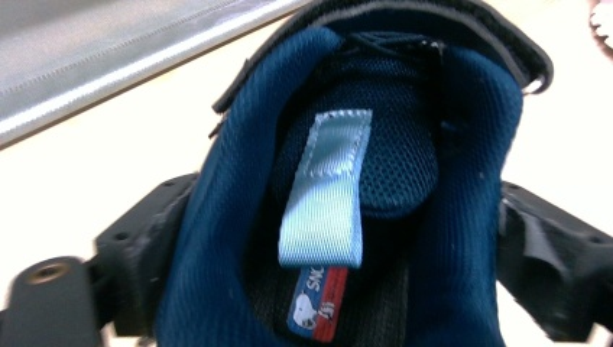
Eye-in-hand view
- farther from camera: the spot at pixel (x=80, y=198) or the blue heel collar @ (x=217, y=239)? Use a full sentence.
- Of the pair the spot at pixel (x=80, y=198) and the blue heel collar @ (x=217, y=239), the one farther out is the spot at pixel (x=80, y=198).
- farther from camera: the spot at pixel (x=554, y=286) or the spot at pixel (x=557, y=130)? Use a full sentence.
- Of the pair the spot at pixel (x=554, y=286) and the spot at pixel (x=557, y=130), the one farther out is the spot at pixel (x=557, y=130).
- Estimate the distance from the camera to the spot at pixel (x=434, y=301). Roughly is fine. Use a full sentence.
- In camera coordinates, the spot at pixel (x=434, y=301) has a depth of 0.07 meters.
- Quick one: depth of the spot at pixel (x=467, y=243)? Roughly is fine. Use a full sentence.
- From where the picture was taken, the spot at pixel (x=467, y=243) is about 0.07 meters away.
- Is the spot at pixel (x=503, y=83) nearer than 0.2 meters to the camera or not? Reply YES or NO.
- YES
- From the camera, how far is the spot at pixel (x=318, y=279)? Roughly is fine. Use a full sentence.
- Relative to the camera, the spot at pixel (x=318, y=279) sits at a depth of 0.08 meters.
